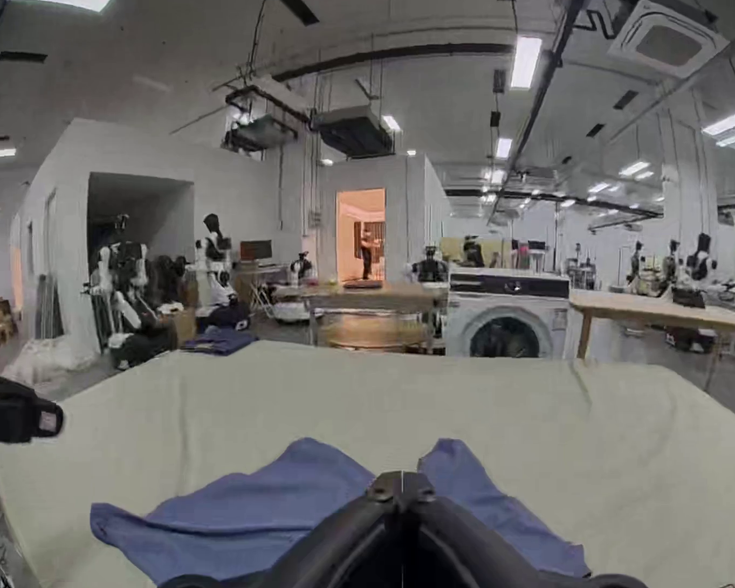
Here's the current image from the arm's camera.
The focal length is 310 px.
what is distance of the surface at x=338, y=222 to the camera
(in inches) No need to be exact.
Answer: About 261 inches
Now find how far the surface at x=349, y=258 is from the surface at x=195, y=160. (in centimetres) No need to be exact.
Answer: About 378 centimetres
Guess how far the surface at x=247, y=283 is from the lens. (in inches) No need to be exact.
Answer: About 181 inches
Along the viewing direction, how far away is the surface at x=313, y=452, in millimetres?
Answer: About 482 millimetres
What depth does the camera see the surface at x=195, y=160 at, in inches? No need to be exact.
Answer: About 173 inches
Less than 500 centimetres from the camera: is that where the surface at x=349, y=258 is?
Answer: No
